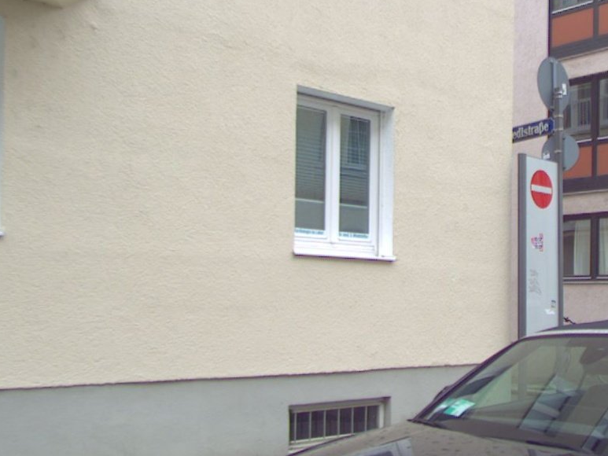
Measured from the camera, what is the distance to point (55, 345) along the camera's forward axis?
534 cm

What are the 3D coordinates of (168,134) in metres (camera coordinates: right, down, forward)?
(-0.97, -0.66, 5.91)

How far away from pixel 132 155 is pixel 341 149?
2.04m

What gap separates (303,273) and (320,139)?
3.98ft

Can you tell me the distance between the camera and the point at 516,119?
8.18 m

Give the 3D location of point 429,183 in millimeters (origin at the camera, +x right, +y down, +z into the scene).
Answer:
(1207, -404, 7407)

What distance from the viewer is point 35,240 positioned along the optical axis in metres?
5.30

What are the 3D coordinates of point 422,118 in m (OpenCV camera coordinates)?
(1.13, -0.99, 7.38)

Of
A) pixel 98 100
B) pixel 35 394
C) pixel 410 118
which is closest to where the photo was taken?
pixel 35 394

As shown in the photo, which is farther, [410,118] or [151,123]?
[410,118]

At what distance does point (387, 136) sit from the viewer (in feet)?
24.1

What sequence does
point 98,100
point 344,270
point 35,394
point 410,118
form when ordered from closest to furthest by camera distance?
point 35,394
point 98,100
point 344,270
point 410,118

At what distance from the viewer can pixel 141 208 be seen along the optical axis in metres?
5.74

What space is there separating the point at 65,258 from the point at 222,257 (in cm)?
117

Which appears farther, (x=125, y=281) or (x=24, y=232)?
(x=125, y=281)

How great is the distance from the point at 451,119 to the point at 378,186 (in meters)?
1.03

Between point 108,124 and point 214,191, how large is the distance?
91cm

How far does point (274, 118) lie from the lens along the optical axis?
21.2ft

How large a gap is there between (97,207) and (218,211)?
3.09ft

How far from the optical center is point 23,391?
204 inches

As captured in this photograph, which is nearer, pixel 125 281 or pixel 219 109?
pixel 125 281

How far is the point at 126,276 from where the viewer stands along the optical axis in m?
5.64

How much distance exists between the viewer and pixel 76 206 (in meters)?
5.49
